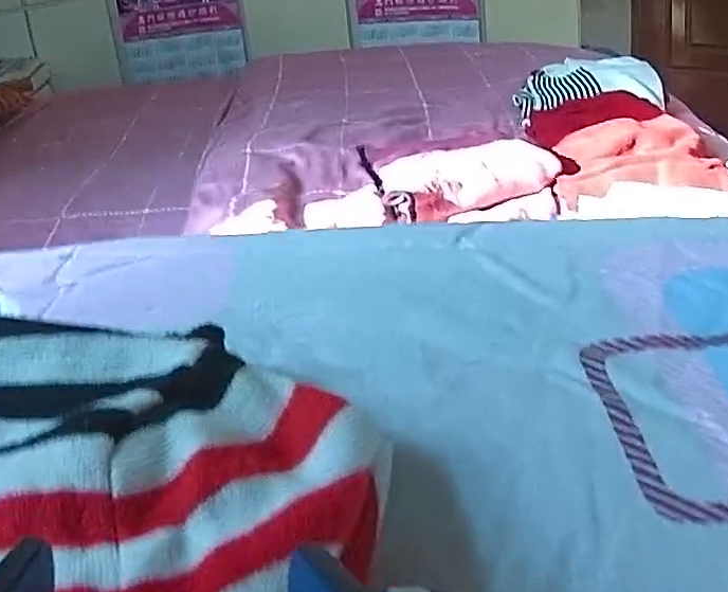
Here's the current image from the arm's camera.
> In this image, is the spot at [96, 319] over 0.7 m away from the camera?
No
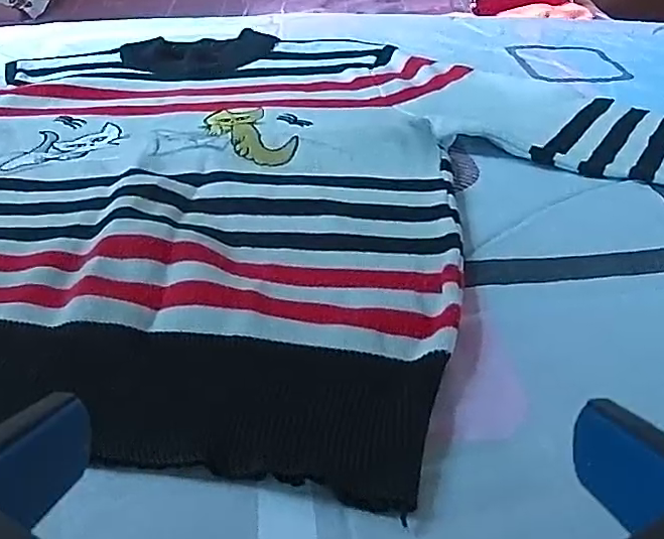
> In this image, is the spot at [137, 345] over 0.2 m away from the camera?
Yes
